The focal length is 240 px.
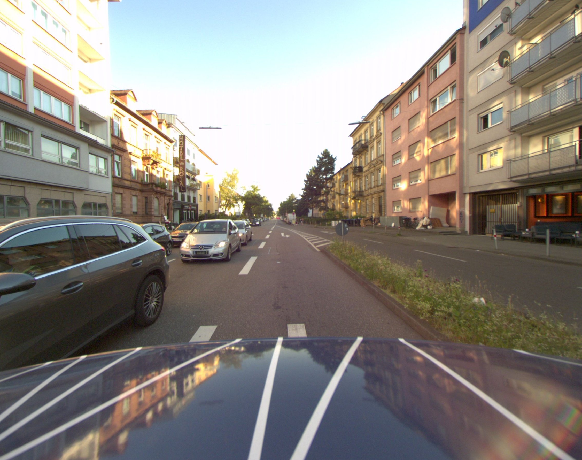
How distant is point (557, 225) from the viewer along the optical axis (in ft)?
43.4

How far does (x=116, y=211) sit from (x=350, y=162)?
37.6 m

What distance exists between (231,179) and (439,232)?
48.4 metres

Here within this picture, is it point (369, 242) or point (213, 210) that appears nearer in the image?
point (369, 242)

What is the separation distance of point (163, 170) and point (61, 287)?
1332 inches

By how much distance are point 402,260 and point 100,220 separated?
77.6ft

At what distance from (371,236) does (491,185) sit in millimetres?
8546

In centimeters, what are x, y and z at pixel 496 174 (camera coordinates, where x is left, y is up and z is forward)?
(-1321, 360, 1563)

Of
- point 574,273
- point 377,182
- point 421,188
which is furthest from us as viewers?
point 377,182

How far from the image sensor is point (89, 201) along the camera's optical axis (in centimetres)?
1862

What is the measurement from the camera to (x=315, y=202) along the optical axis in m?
48.6

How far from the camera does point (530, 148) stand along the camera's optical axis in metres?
14.1

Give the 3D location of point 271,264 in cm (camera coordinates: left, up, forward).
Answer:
(75, -123, 861)

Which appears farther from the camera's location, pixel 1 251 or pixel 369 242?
pixel 369 242

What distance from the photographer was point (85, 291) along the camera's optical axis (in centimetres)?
237

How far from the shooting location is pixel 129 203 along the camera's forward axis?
24.0 meters

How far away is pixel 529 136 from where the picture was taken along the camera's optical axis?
45.3 feet

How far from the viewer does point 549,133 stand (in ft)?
42.7

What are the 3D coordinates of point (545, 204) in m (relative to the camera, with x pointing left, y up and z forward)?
(-14.75, 1.49, 14.33)

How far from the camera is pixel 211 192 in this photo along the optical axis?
4912 cm

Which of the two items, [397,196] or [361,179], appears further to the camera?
[361,179]

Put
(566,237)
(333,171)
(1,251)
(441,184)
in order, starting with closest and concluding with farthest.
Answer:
1. (1,251)
2. (566,237)
3. (441,184)
4. (333,171)

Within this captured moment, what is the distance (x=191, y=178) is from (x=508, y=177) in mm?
41429
